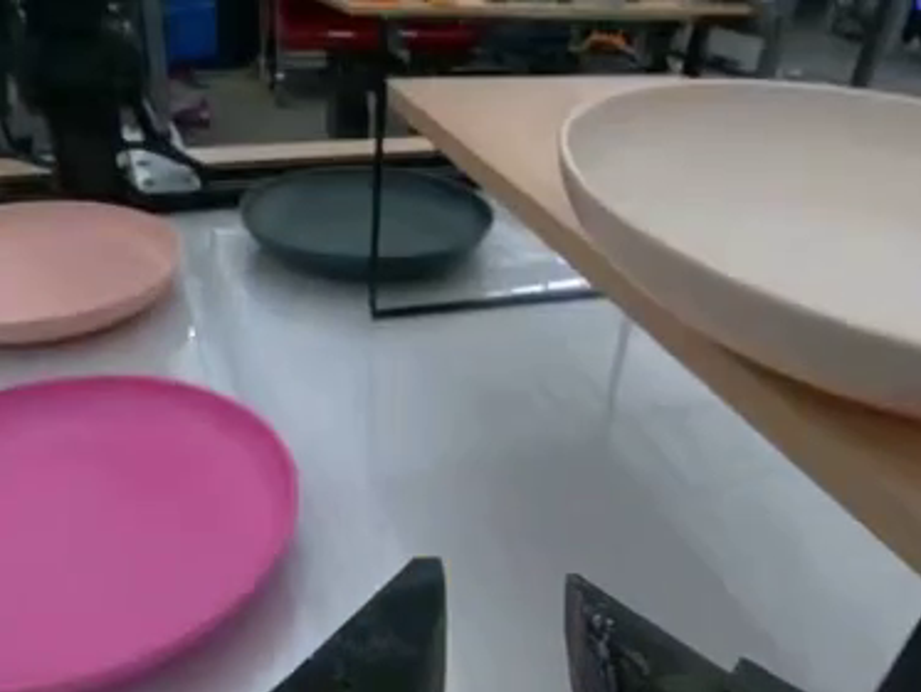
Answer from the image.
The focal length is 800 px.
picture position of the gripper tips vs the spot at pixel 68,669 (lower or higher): Higher.
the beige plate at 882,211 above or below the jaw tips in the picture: Above.
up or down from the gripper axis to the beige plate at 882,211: Up.
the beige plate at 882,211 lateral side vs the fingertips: Right.
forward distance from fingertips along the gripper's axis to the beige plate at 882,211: 19.7 centimeters.
